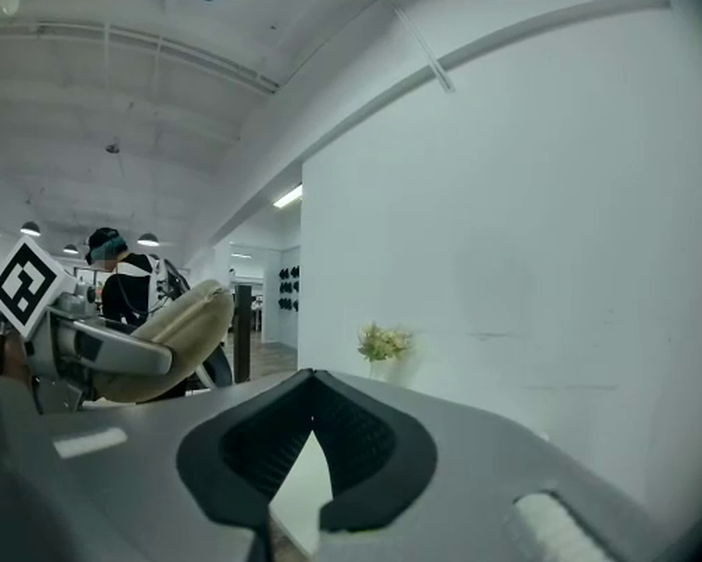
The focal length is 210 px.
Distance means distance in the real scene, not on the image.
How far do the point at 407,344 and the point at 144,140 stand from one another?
418.8 cm

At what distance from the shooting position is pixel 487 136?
0.59m

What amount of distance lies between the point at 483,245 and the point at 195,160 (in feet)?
13.77

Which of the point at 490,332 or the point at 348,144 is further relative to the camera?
the point at 348,144

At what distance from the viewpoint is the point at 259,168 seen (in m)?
1.73

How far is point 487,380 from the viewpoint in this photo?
22.69 inches

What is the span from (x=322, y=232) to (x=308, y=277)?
0.27 m

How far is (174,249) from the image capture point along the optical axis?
174.41 inches

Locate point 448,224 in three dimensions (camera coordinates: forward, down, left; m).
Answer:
(0.697, -0.189, -0.336)

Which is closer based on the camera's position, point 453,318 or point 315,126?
point 453,318

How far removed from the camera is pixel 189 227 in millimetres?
4382

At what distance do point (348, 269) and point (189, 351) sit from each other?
0.85 m

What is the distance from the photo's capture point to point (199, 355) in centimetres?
15.8

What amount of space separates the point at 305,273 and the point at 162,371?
1.10 metres

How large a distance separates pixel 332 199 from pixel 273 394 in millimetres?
1130

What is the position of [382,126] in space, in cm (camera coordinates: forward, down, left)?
(88.8, -73.8, -17.5)

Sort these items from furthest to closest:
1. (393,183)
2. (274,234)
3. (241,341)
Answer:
(274,234) → (241,341) → (393,183)

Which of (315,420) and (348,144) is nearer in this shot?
(315,420)

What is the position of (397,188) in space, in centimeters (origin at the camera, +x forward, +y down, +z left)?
(83.3, -37.9, -20.1)

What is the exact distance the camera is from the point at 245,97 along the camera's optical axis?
1.81 meters

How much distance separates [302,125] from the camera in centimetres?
126.7

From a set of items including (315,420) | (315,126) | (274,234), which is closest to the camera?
(315,420)

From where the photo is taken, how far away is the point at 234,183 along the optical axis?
2.26m
